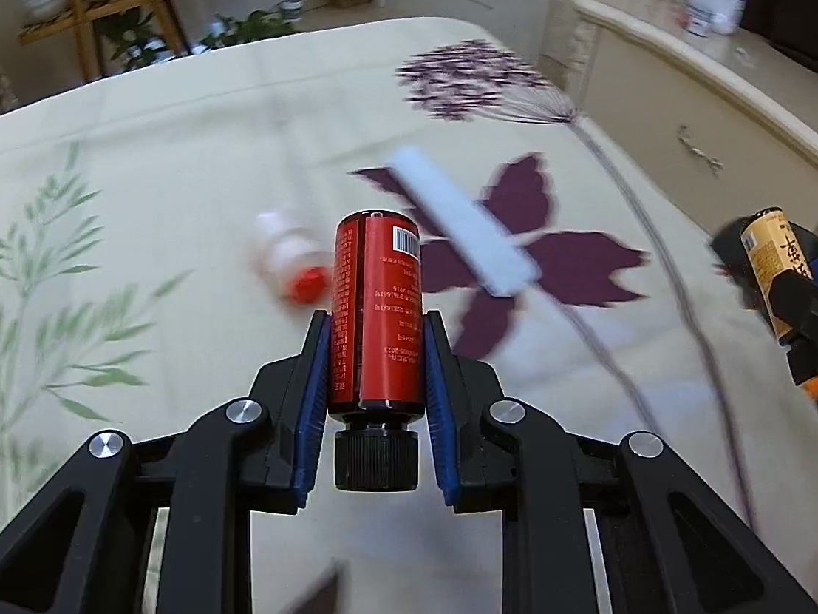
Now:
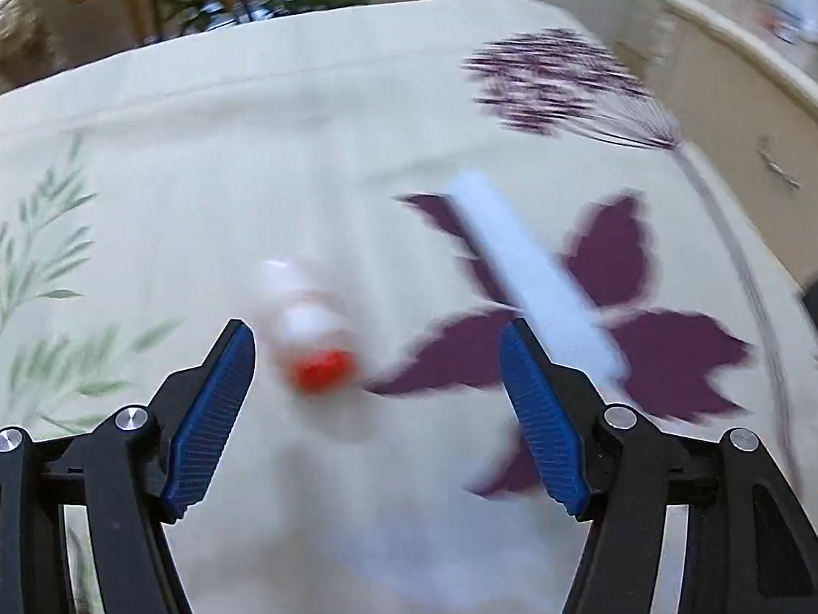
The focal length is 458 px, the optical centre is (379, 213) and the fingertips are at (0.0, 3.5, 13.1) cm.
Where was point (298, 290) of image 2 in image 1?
[288, 227]
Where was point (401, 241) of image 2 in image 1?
[357, 201]
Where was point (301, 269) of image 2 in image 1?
[287, 215]
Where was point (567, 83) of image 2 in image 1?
[479, 81]
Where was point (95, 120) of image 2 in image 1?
[87, 134]
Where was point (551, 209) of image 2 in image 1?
[471, 171]
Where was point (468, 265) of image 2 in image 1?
[409, 212]
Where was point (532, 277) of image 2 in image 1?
[459, 216]
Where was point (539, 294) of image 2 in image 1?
[466, 226]
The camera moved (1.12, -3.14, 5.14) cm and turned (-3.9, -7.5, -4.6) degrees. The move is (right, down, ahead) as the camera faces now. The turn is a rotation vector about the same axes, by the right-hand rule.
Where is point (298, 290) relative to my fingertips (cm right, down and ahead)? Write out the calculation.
Same point in image 1: (288, 227)
Lens distortion: small
With the camera's turn undone = (288, 227) rotated by (3.9, 7.5, 4.6) degrees = (349, 191)
Shift in y = 191 − 290 = -99 px
Pixels from centre = 191 − 213 = -22 px
Depth = (focal length × move down − pixels from centre × move ahead) / shift = (458 × (-3.14) − (-22) × 5.14) / (-99) = (-1438.12 − (-113.08)) / (-99) = -1325.04 / (-99) = 13.4 cm
Right of the camera = (x − centre x) × depth / focal length = (298 − 379) × 13.4 / 458 = -2.4 cm
Down from the camera = (y − centre y) × depth / focal length = (290 − 213) × 13.4 / 458 = 2.3 cm
From the fingertips = (right, down, depth) − fingertips = (-2.4, 2.3, 13.4) − (0.0, 3.5, 13.1) = (-2.4, -1.2, 0.3) cm
Would the fingertips close on that exact spot? maybe
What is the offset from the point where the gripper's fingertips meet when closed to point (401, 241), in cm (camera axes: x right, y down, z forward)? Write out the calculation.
Same point in image 1: (357, 201)
Lens distortion: small
With the camera's turn undone = (357, 201) rotated by (3.9, 7.5, 4.6) degrees = (419, 170)
Shift in y = 170 − 241 = -71 px
Pixels from centre = 170 − 213 = -43 px
Depth = (focal length × move down − pixels from centre × move ahead) / shift = (458 × (-3.14) − (-43) × 5.14) / (-71) = (-1438.12 − (-221.02)) / (-71) = -1217.1 / (-71) = 17.1 cm
Right of the camera = (x − centre x) × depth / focal length = (401 − 379) × 17.1 / 458 = 0.8 cm
Down from the camera = (y − centre y) × depth / focal length = (241 − 213) × 17.1 / 458 = 1.0 cm
From the fingertips = (right, down, depth) − fingertips = (0.8, 1.0, 17.1) − (0.0, 3.5, 13.1) = (0.8, -2.5, 4.0) cm
Would the fingertips close on that exact spot? no
